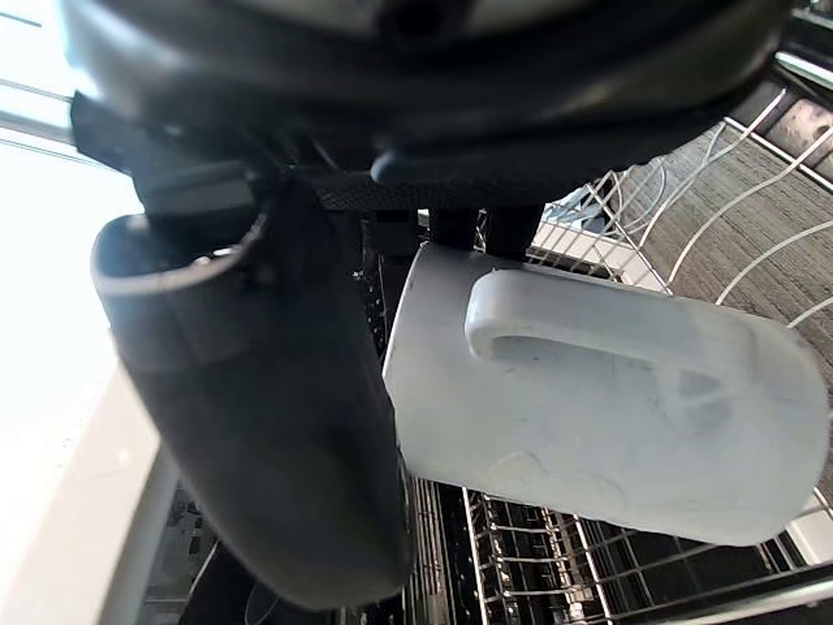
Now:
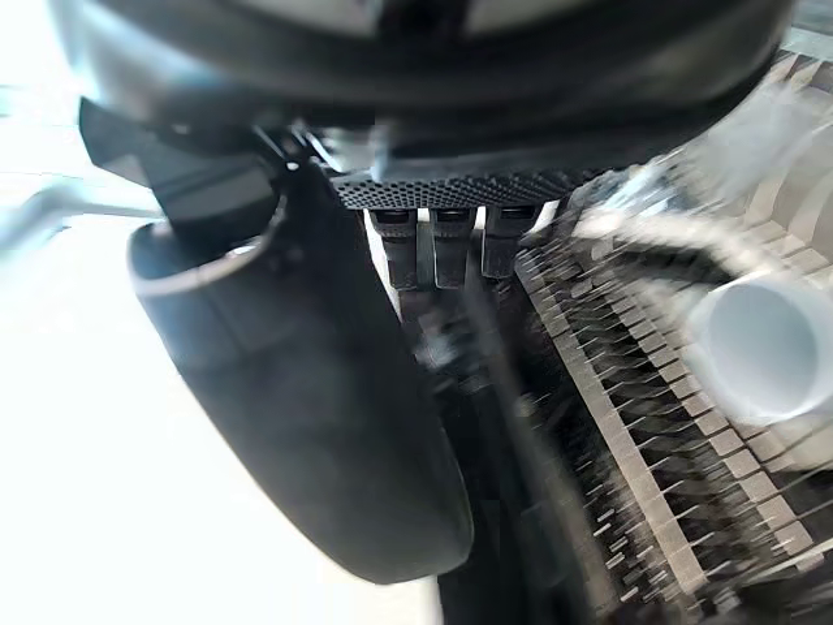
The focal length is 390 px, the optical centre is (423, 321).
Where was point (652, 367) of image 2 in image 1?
hidden
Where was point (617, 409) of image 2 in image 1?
hidden
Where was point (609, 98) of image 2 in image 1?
on the gripper
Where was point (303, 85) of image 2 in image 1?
on the gripper
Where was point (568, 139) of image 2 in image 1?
on the gripper
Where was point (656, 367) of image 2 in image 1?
hidden
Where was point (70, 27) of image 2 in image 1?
on the gripper
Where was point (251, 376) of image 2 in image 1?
on the gripper
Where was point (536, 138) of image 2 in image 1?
on the gripper
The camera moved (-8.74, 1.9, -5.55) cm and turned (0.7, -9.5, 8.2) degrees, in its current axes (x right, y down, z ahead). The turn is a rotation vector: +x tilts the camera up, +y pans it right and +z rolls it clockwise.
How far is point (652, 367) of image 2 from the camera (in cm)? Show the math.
Same point in image 1: hidden, so can't triangulate
Depth ≈ 42.2 cm
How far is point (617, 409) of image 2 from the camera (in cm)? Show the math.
Same point in image 1: hidden, so can't triangulate
Depth ≈ 38.6 cm
